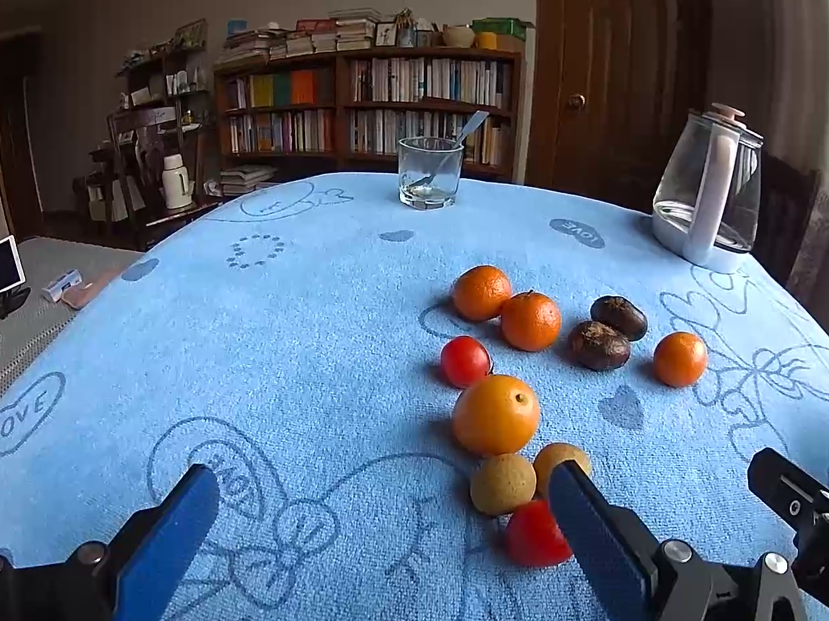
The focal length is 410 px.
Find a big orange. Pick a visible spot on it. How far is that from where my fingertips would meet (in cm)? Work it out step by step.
Where the fingertips would meet: pixel (381, 455), depth ≈ 13.1 cm
Big orange: pixel (498, 413), depth ≈ 16.1 cm
Ahead = object depth - fingertip depth = 16.1 - 13.1 = 3.0 cm
Right of the fingertips ≈ 4.8 cm
Down from the fingertips ≈ -0.8 cm
Total distance = sqrt(ahead^2 + right^2 + down^2) = sqrt(3.0^2 + 4.8^2 + (-0.8)^2) = 5.7 cm
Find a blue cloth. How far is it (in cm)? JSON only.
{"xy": [351, 619], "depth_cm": 12.0}
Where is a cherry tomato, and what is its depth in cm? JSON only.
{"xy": [535, 541], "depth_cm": 12.9}
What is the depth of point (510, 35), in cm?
124.3
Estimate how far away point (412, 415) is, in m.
0.20
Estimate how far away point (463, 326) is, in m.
0.27
